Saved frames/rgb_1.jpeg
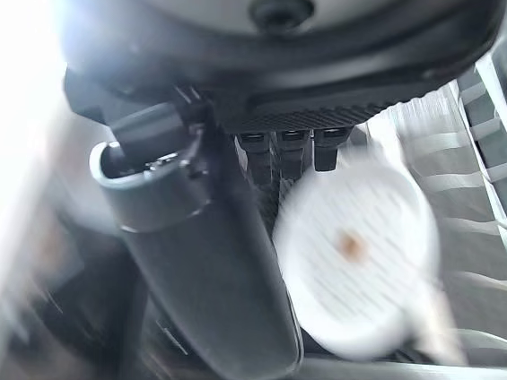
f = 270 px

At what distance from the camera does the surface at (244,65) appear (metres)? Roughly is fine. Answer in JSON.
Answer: {"result_m": 0.05}
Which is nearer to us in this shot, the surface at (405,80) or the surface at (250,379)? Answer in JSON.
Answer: {"result": "surface at (405,80)"}
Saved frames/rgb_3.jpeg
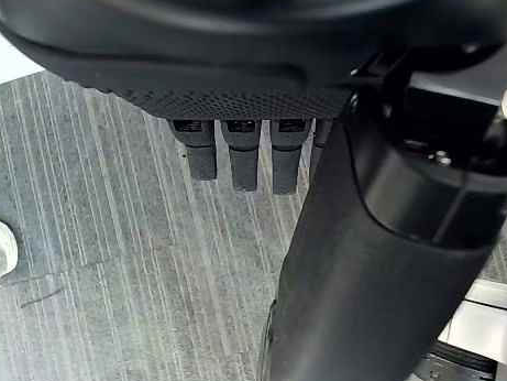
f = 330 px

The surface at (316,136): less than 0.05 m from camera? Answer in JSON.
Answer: {"result": false}
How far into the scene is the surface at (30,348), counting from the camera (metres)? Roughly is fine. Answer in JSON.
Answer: {"result_m": 0.70}
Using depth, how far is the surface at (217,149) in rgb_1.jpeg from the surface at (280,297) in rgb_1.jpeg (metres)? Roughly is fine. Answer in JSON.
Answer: {"result_m": 0.05}
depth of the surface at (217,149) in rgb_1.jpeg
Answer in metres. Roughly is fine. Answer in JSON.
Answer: {"result_m": 0.06}
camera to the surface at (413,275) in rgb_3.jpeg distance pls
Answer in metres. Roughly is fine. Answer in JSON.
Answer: {"result_m": 0.06}
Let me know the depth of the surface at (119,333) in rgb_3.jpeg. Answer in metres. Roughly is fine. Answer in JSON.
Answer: {"result_m": 0.67}
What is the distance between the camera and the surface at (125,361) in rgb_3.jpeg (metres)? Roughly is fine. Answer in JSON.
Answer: {"result_m": 0.67}
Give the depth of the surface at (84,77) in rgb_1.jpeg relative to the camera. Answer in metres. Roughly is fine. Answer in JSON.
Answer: {"result_m": 0.05}
